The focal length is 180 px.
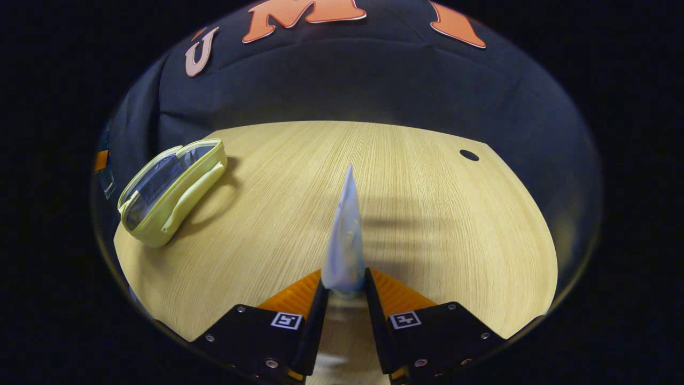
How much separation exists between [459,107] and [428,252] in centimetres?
45.4

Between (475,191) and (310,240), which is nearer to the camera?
(310,240)

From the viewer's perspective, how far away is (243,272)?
16.1 centimetres

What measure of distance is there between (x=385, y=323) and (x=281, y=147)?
414 millimetres

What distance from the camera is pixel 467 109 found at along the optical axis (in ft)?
1.08

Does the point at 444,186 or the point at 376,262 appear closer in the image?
the point at 376,262

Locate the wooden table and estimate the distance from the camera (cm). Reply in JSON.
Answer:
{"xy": [428, 224], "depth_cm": 20.5}

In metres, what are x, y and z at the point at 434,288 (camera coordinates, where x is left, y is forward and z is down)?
(-0.098, 0.140, 0.111)

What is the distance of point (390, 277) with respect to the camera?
0.12m

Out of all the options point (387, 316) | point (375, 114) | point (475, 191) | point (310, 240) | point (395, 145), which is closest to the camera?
point (387, 316)

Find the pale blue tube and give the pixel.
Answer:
[344,235]

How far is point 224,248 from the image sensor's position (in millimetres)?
185

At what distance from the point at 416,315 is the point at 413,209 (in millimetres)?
183

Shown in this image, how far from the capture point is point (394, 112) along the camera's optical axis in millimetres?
416

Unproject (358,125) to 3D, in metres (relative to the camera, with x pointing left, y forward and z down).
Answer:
(-0.047, 0.453, -0.232)

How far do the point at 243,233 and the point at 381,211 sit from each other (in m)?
0.20

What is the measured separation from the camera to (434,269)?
0.16 meters

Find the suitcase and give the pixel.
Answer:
[168,189]

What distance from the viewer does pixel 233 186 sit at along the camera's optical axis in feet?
0.92

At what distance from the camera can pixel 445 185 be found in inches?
10.32
